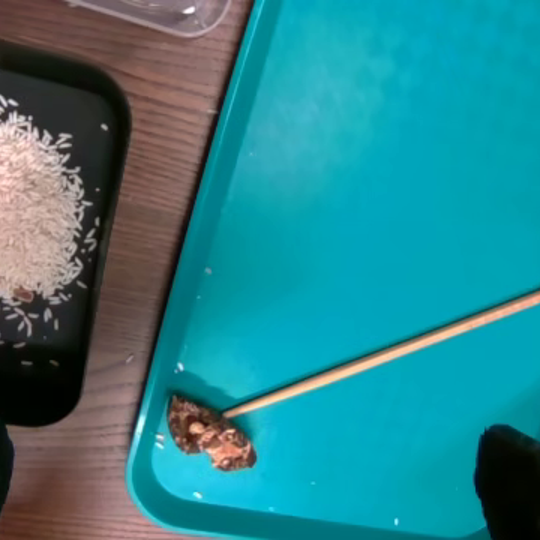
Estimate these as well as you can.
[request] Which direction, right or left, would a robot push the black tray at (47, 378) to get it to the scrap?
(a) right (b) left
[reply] a
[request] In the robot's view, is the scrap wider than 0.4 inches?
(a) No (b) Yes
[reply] b
